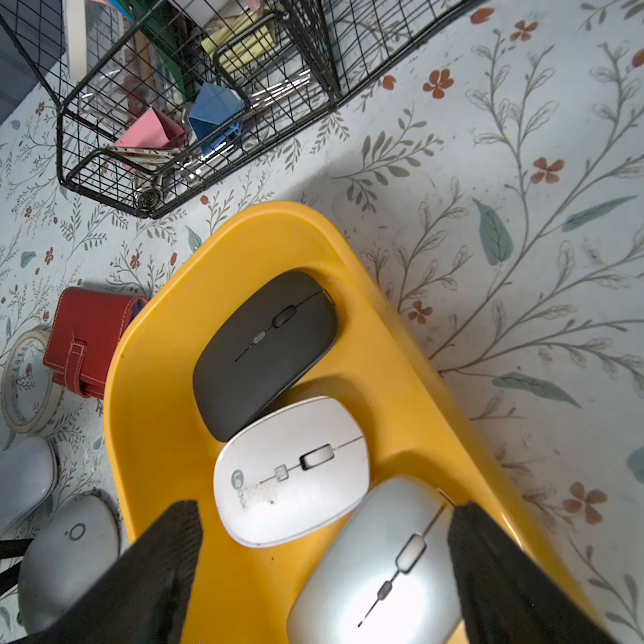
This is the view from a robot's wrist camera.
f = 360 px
Prompt: Approach-axis distance from fingertips to the black mouse near column 277, row 336, please. Use centimeters. A rough figure will do.
Response: Roughly 11 centimetres ahead of the tips.

Prompt: lateral delta fingertips to the black mouse near column 277, row 336
Use centimeters. A rough figure will do.
Response: Should be 3 centimetres to the left.

